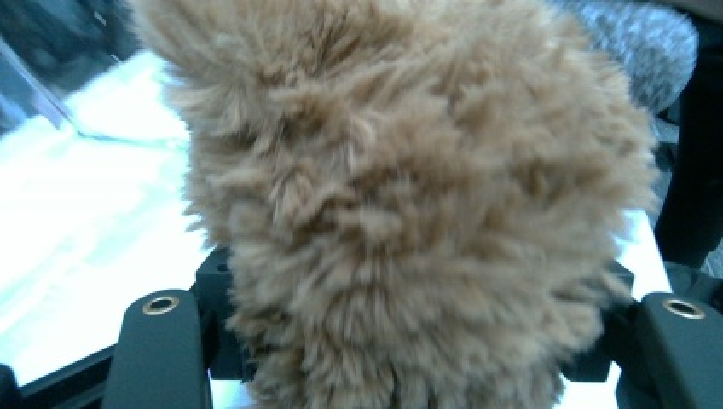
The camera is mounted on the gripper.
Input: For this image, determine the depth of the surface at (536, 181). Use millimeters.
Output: 63 mm
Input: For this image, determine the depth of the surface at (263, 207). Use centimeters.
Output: 6.4 cm
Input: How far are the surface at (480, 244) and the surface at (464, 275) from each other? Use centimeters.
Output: 0.6 cm
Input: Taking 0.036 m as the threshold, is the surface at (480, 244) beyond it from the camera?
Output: Yep
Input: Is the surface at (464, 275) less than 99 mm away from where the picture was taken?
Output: Yep
